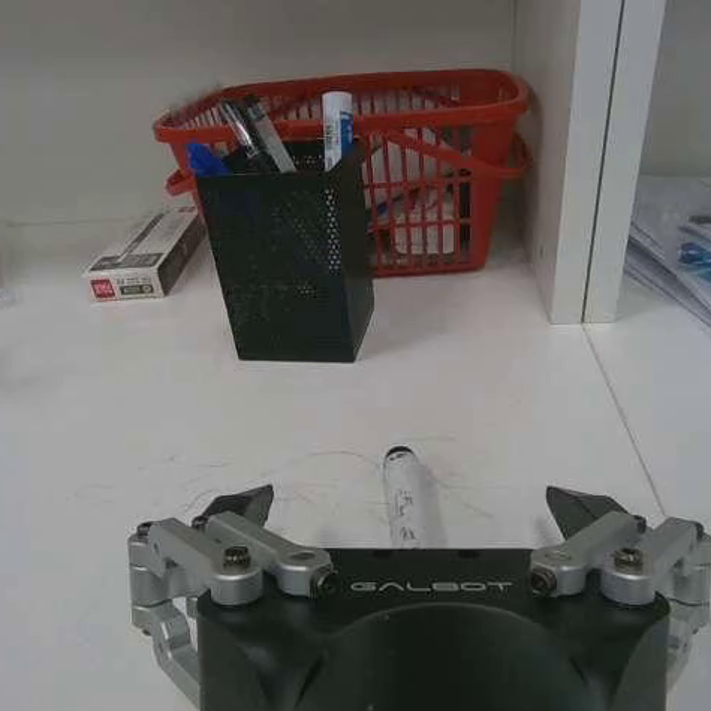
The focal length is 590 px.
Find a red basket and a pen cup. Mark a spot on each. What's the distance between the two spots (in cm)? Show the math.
Red basket: at (419, 126), depth ≈ 35.1 cm
Pen cup: at (282, 244), depth ≈ 30.2 cm
Offset in the image plane ≈ 11.0 cm
Depth offset = 35.1 - 30.2 = 4.9 cm
Distance = √(offset in the image plane² + depth offset²) = √(11.0² + 4.9²) = 12.0 cm
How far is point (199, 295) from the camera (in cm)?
42.7
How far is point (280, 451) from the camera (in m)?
0.279
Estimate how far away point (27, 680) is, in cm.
19.3
